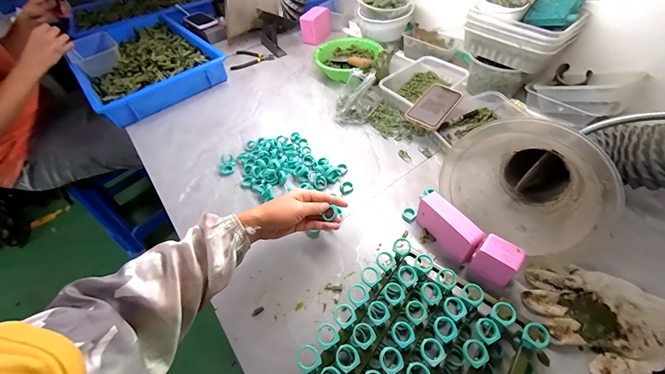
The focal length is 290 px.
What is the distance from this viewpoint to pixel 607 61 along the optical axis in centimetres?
64.5

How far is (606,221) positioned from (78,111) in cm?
148.7

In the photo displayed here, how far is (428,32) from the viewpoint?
922mm

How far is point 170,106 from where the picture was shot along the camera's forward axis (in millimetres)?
856

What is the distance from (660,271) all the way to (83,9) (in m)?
2.058

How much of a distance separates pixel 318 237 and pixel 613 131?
54.2 centimetres

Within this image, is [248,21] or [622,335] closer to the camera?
[622,335]

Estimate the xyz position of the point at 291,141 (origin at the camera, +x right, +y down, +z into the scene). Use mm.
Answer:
(-102, -111, 703)

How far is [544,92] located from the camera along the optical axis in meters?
0.669

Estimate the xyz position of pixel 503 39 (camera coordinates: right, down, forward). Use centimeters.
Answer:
(38.7, -33.4, 65.0)

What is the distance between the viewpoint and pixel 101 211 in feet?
3.955

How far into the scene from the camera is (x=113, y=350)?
0.934ft

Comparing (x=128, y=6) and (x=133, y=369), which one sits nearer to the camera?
(x=133, y=369)

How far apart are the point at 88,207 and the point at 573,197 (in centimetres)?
157.2

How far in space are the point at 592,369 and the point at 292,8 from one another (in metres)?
1.202

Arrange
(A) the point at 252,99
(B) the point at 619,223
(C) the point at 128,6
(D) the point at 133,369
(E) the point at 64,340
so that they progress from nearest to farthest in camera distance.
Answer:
(E) the point at 64,340, (D) the point at 133,369, (B) the point at 619,223, (A) the point at 252,99, (C) the point at 128,6

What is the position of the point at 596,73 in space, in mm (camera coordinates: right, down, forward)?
(597, -257, 648)

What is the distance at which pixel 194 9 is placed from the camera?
1229 mm

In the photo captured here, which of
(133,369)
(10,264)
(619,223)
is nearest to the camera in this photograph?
(133,369)

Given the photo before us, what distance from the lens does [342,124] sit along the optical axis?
73.1 centimetres

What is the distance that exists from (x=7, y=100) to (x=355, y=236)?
1.086m

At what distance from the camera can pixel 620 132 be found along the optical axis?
0.486 m

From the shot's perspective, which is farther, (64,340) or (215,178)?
(215,178)
